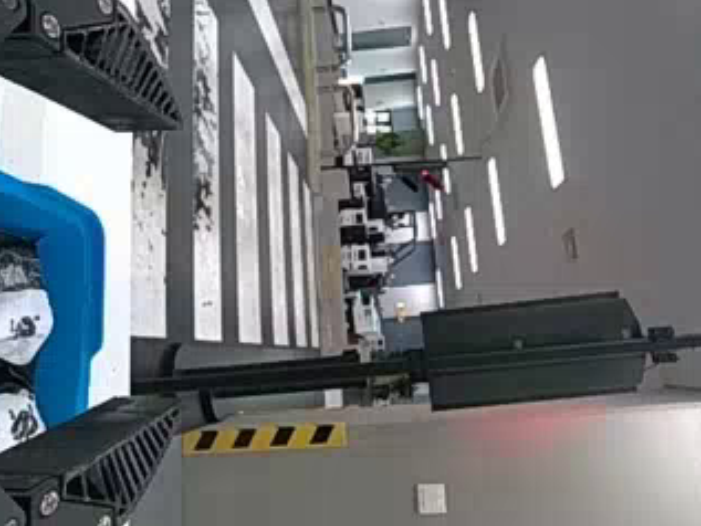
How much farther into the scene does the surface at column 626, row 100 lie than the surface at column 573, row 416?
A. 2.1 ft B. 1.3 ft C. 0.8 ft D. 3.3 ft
D
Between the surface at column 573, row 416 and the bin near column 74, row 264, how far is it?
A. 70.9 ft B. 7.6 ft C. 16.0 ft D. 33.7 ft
B
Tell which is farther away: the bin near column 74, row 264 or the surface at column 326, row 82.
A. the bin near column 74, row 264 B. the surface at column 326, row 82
B
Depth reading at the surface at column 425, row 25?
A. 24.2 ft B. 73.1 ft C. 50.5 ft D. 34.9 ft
A
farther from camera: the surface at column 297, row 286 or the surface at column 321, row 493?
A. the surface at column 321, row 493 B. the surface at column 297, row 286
B
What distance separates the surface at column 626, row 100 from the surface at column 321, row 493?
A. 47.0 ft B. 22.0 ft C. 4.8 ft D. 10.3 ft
D
